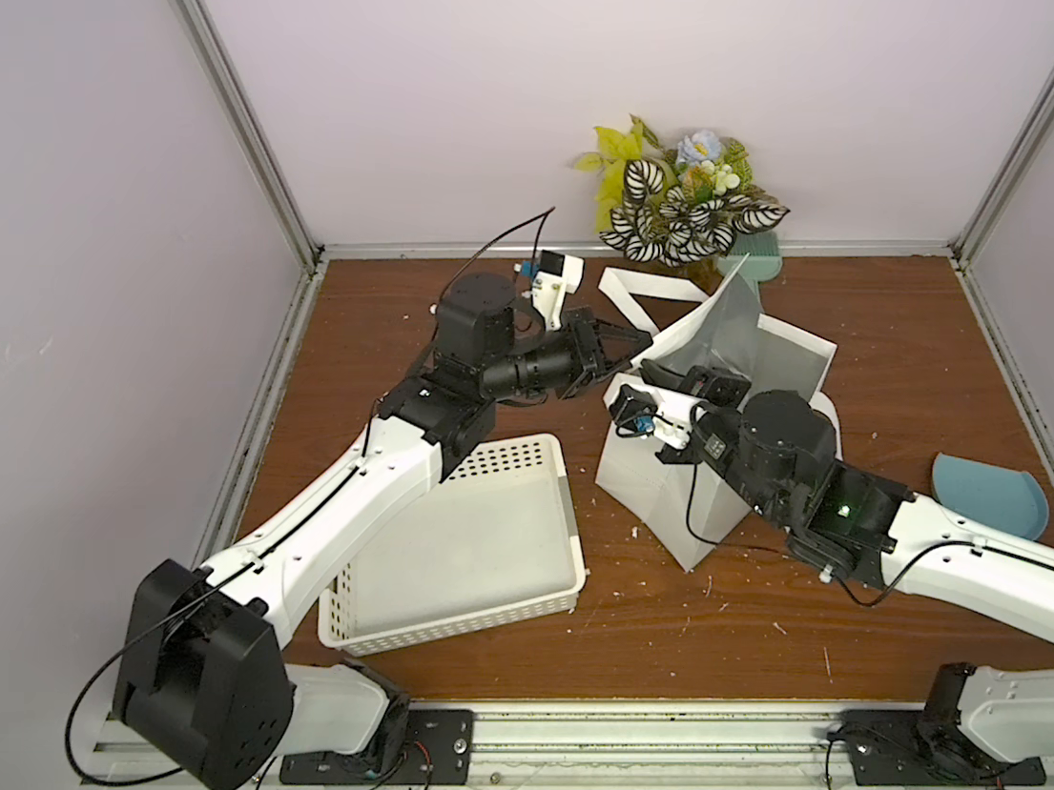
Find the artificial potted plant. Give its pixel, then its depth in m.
(685, 204), 0.947 m
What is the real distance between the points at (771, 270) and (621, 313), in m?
0.533
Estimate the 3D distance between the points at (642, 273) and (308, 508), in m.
0.439
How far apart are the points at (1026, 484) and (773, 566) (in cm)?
37.6
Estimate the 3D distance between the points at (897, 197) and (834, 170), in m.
0.138
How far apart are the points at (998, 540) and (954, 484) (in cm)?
49.2
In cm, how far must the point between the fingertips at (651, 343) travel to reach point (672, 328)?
3.6
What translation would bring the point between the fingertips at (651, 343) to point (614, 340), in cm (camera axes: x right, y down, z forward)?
-3.8, -0.3, -0.6
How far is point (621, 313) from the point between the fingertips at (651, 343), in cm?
5.3
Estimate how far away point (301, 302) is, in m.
1.229
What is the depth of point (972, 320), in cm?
114.0
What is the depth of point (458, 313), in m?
0.579
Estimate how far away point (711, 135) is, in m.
0.989
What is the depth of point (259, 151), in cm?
107.2
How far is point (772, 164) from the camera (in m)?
1.126
